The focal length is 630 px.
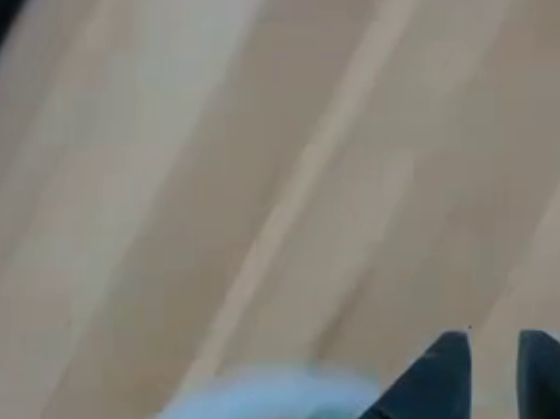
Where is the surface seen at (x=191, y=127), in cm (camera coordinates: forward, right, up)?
(27.7, -3.5, 3.4)

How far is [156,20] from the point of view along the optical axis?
0.290 meters

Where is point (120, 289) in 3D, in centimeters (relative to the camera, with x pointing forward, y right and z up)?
(27.5, -6.4, -3.4)

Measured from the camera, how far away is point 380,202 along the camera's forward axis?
0.802 ft

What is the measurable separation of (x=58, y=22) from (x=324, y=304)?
174 mm

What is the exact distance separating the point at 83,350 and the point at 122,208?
0.199ft

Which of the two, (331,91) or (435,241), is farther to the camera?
(331,91)

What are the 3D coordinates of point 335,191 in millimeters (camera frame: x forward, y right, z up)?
(251, 23, 7)

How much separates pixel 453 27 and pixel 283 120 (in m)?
0.078

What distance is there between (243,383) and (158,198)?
84 millimetres

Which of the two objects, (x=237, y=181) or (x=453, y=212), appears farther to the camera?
(x=237, y=181)

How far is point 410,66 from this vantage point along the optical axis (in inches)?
9.83

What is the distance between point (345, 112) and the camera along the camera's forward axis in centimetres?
25.5

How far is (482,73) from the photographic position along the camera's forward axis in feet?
0.786

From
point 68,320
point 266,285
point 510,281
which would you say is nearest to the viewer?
point 510,281

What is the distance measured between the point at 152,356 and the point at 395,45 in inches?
6.30

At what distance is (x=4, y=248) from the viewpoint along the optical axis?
0.970ft

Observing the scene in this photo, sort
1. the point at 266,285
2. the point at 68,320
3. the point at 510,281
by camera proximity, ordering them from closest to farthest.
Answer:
the point at 510,281 → the point at 266,285 → the point at 68,320

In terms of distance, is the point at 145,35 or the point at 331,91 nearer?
the point at 331,91

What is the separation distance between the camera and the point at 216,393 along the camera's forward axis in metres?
0.254

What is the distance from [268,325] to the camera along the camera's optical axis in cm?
25.1

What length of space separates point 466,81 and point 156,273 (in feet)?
0.486

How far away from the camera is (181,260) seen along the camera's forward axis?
26.8cm
